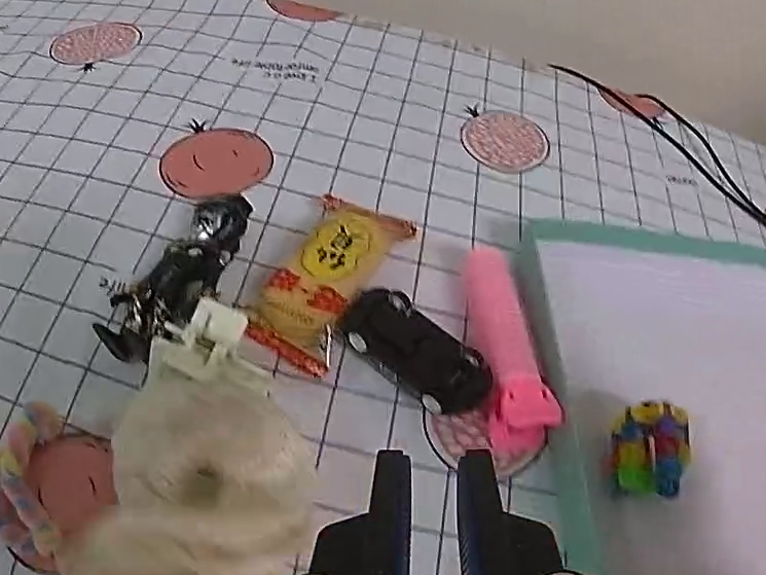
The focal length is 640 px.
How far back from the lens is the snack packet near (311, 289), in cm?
Somewhere near 29.0 cm.
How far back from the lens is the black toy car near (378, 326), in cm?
Somewhere near 28.5 cm.
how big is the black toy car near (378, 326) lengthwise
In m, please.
Around 0.075 m, longest side.
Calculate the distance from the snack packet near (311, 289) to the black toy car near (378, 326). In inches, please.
Approximately 1.4 in.
